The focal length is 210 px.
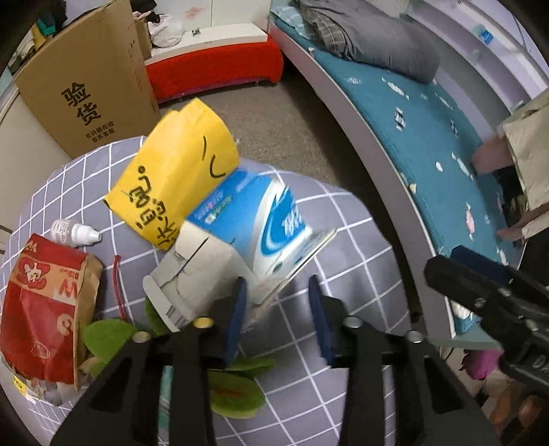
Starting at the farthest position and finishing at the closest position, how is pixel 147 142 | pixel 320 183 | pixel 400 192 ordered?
pixel 400 192 > pixel 320 183 > pixel 147 142

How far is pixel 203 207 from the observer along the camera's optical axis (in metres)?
0.136

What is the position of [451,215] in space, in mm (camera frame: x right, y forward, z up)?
(624, 556, 49)

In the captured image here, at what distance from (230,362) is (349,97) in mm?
881

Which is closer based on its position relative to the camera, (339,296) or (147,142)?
(147,142)

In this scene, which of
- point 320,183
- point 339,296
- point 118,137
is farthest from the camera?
point 118,137

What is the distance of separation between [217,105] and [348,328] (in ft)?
4.298

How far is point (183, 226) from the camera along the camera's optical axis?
12.9 centimetres

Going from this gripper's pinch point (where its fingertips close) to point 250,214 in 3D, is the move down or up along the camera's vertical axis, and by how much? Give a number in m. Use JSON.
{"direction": "up", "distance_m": 0.044}

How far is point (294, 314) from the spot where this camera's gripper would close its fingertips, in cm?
3.4

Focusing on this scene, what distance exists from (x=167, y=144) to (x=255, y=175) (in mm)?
67

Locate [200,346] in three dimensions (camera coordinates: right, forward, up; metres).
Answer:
(-0.027, 0.063, -0.042)

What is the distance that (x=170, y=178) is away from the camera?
0.369 ft

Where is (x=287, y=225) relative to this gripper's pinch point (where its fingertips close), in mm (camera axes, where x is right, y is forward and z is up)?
(8, 11, 37)

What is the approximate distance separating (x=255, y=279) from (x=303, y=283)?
0.152ft

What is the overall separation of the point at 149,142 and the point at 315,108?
130.8 centimetres

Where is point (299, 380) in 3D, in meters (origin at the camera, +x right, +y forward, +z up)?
(0.018, 0.130, -0.116)

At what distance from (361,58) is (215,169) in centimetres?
109.0

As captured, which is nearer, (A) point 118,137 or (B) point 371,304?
(B) point 371,304

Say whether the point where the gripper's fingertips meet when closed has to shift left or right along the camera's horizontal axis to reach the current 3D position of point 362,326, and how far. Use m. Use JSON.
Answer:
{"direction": "right", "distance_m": 0.034}

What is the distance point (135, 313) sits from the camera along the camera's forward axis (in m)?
0.127

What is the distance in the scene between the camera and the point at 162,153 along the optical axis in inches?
4.34

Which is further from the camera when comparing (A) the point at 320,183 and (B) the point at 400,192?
(B) the point at 400,192

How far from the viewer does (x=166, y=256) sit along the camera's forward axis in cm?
12.3

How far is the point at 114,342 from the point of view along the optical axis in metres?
0.093

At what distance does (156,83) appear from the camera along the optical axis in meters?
0.788

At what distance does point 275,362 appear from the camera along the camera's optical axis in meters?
0.133
